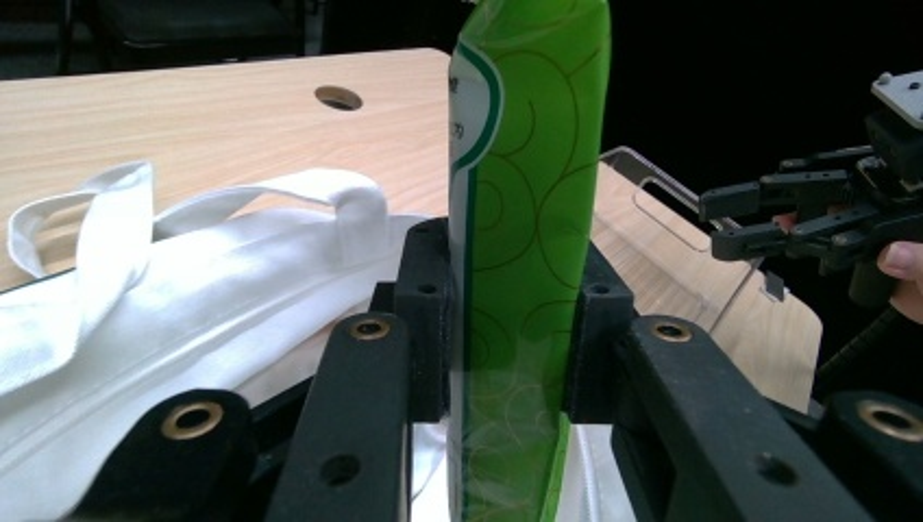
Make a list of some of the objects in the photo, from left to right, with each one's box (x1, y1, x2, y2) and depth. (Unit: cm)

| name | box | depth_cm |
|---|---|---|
| white tote bag | [0, 163, 424, 520] | 19.4 |
| black chair | [57, 0, 305, 74] | 82.3 |

